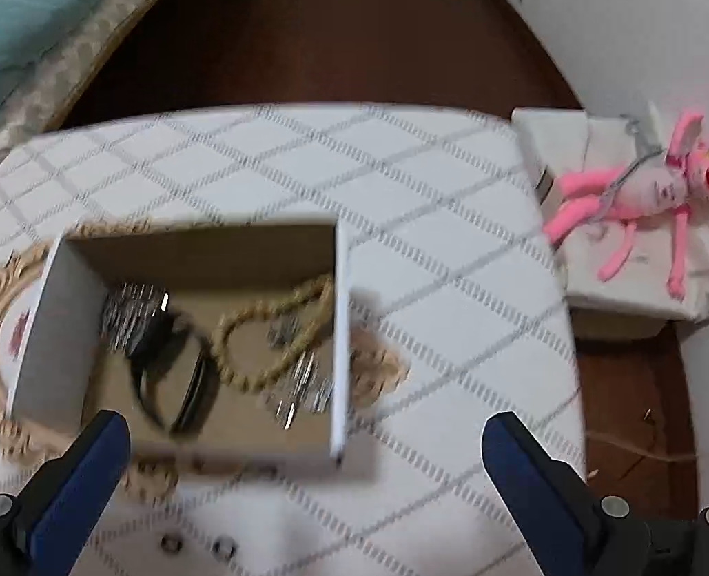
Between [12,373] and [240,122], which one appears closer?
[12,373]

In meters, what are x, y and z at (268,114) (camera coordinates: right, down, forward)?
(-0.078, -0.163, 0.370)

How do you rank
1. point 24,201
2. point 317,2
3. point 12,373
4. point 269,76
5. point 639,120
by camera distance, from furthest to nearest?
point 317,2, point 269,76, point 639,120, point 24,201, point 12,373

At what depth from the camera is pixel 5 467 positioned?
207 millimetres

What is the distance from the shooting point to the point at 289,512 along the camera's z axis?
213 mm

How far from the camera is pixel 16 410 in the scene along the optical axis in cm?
16.6

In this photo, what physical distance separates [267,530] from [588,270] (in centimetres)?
57.1

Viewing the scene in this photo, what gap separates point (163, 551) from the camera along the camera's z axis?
0.642ft

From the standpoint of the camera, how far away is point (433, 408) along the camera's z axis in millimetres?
244

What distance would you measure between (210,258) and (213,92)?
1056 millimetres

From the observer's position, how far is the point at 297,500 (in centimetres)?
21.7

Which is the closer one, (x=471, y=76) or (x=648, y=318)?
(x=648, y=318)

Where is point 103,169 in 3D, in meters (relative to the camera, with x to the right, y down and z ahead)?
(-0.234, -0.115, 0.340)

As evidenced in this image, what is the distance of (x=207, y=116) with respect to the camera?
0.37 metres

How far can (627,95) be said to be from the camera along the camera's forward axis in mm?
748

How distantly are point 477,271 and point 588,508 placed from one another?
0.764ft

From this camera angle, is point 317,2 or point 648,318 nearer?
point 648,318

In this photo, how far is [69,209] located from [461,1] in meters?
1.75

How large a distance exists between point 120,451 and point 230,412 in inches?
6.00

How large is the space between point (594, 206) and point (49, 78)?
0.88 metres

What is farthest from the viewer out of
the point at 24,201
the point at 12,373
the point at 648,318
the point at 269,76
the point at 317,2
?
the point at 317,2

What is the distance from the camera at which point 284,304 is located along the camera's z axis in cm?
26.6

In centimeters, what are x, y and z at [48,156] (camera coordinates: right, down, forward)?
(-32.6, -14.7, 35.6)
